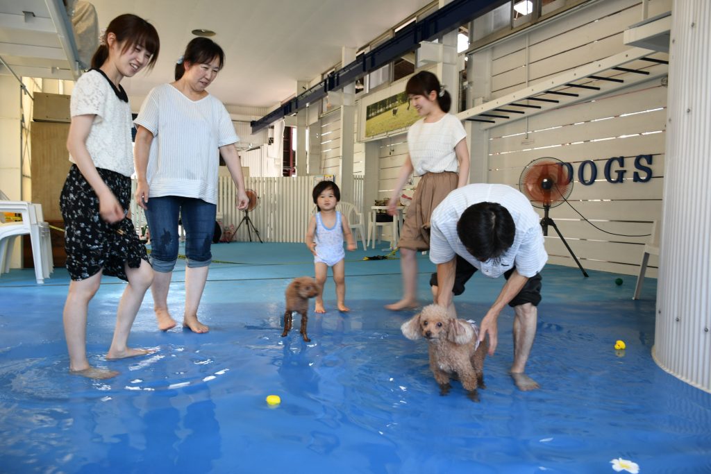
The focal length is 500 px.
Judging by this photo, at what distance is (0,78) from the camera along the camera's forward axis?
725 cm

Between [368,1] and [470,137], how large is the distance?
3.59m

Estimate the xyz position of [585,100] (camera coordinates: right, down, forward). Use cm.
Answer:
(335, -199, 734)

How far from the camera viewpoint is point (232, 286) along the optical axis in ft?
18.2

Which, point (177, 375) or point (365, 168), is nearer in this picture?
point (177, 375)

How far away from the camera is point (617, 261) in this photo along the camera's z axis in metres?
7.00

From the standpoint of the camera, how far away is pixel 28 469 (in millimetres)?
1573

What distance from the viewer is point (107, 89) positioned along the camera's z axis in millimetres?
2398

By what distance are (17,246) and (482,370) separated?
22.7ft

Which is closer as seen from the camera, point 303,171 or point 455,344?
point 455,344

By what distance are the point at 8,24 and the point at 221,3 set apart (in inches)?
231

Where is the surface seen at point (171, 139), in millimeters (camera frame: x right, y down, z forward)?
(-1150, -609, 3156)

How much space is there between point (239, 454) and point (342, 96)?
12474 millimetres

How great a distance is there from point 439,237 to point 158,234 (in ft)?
5.92

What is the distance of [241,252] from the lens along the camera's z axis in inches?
412

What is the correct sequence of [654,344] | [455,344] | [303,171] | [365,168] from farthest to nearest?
1. [303,171]
2. [365,168]
3. [654,344]
4. [455,344]

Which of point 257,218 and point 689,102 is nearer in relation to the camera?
point 689,102

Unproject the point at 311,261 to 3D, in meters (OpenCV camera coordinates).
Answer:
(-0.75, 0.41, 8.58)

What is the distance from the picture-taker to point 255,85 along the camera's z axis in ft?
56.3

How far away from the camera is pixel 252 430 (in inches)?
74.0

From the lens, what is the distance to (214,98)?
3354 mm

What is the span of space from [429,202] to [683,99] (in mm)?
1804

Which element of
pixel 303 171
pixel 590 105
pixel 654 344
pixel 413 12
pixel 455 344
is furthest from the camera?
pixel 303 171
